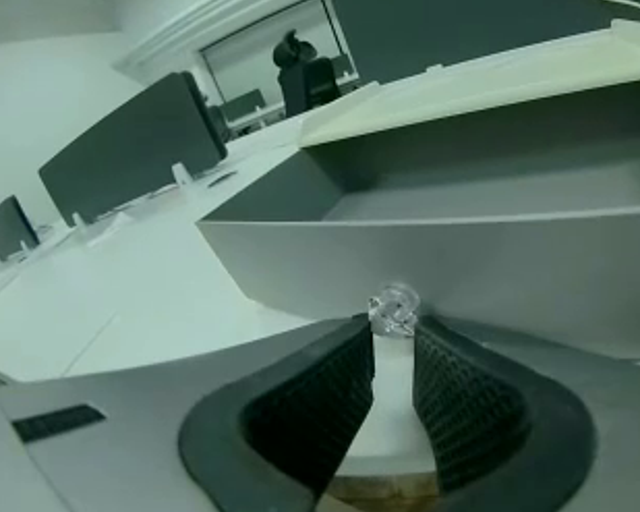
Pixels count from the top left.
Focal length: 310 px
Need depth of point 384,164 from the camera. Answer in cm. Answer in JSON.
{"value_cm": 22.7}
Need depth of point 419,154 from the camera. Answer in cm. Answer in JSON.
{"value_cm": 20.3}
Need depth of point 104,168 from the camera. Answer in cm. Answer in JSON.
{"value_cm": 85.5}
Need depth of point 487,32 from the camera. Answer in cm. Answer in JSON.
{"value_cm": 40.0}
